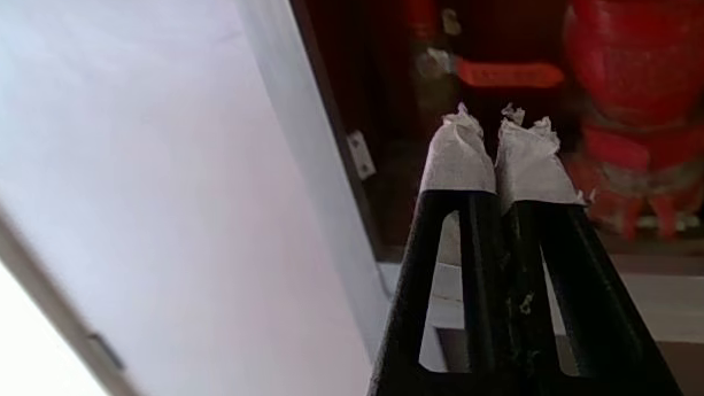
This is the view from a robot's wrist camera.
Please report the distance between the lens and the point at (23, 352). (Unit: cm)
135.3cm
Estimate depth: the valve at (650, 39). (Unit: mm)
432mm
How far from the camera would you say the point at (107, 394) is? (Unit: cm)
136.0cm
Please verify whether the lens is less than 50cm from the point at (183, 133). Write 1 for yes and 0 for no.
0
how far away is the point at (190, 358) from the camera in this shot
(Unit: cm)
126.5cm
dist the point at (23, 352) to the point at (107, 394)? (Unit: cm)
15.9cm
